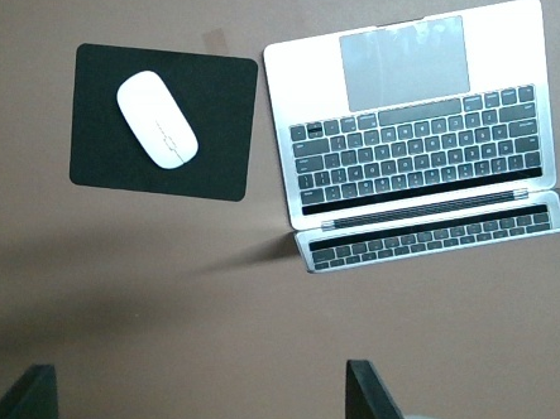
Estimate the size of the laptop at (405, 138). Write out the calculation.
Real size ≈ 30.2 cm
Opposite edges: (280, 161), (549, 113)
Size in pixels = sqrt((549 - 280)^2 + (161 - 113)^2) = 273 px
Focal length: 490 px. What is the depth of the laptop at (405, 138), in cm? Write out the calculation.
Depth = focal length * real size / size in pixels = 490 * 30.2 / 273 = 54.2 cm
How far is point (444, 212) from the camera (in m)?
0.556
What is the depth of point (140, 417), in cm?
60.6
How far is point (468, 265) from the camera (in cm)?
56.8
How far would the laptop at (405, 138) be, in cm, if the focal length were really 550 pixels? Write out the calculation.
Depth = focal length * real size / size in pixels = 550 * 30.2 / 273 = 60.8 cm
